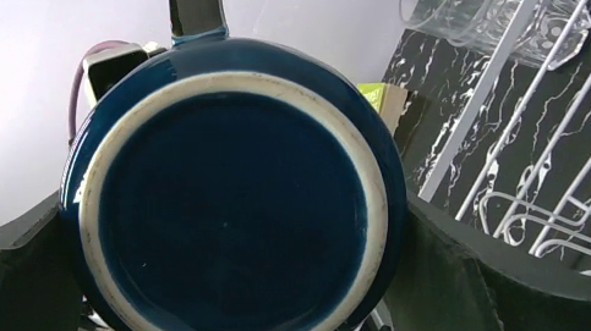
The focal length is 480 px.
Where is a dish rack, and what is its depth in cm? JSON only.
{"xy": [578, 226], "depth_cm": 34.8}
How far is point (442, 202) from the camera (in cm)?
50.9
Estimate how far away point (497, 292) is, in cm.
7.4
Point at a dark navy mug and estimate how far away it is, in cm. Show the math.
Location: (233, 189)
Endpoints: (114, 87), (353, 329)
Span in pixels = sqrt((353 - 114)^2 + (329 - 87)^2) = 340 px
Real span ≈ 8.1 cm
Depth = focal length * real span / span in pixels = 480 * 8.1 / 340 = 11.4 cm
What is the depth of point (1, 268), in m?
0.083
